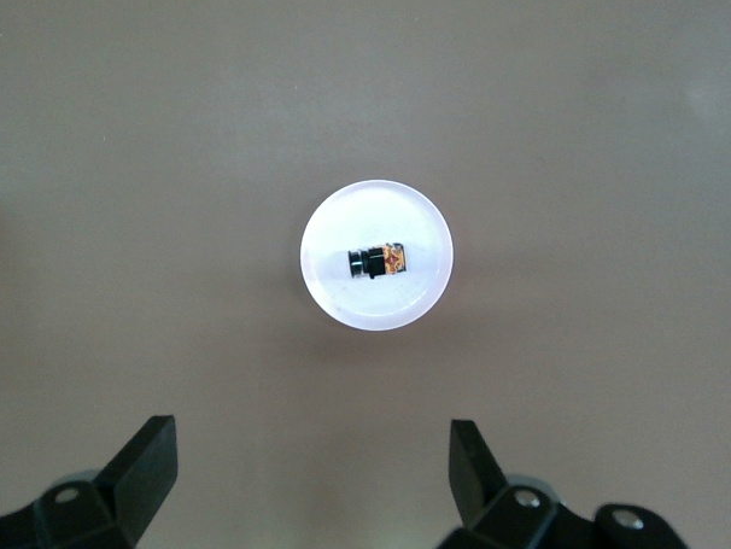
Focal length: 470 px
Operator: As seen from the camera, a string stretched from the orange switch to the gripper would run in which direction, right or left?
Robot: Left.
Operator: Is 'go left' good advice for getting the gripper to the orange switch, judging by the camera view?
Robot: No.
